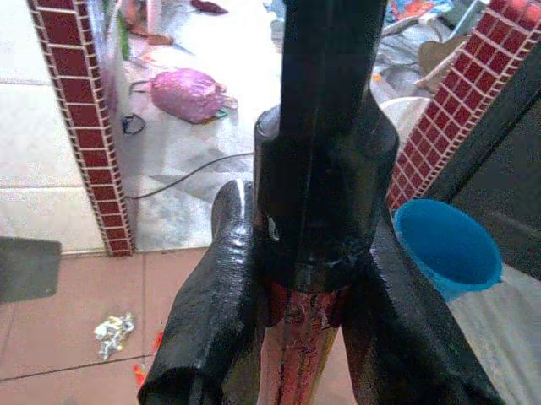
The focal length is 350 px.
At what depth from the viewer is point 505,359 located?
0.92 m

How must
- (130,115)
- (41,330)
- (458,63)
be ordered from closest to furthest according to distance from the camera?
(41,330) < (458,63) < (130,115)

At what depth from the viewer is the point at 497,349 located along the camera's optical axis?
932 millimetres

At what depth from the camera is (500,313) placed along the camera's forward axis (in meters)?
1.01

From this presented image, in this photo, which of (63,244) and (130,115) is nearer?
(63,244)

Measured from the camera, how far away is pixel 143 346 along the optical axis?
78.4 centimetres

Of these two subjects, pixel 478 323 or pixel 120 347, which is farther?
pixel 478 323

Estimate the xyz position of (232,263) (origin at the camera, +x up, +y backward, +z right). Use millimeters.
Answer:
(-12, -66, -8)

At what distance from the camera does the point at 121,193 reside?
767 mm

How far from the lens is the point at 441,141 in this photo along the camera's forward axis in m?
0.98

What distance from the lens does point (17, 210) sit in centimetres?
75.4

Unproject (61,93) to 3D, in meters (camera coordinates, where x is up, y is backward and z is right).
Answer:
(0.176, -0.562, -0.348)

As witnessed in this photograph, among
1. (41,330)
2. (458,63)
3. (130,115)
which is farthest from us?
(130,115)

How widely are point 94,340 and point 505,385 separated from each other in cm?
101.3

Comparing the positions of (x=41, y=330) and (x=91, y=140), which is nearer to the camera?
(x=91, y=140)

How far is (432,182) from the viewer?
3.414ft

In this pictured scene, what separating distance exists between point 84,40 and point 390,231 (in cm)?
58.6

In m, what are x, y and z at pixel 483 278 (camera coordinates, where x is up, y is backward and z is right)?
(-0.188, -0.824, 0.504)

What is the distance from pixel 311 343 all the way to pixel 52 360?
866 mm

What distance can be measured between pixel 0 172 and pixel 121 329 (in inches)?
16.09

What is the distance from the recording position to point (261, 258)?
0.07 metres

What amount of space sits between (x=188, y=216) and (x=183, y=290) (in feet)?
3.31
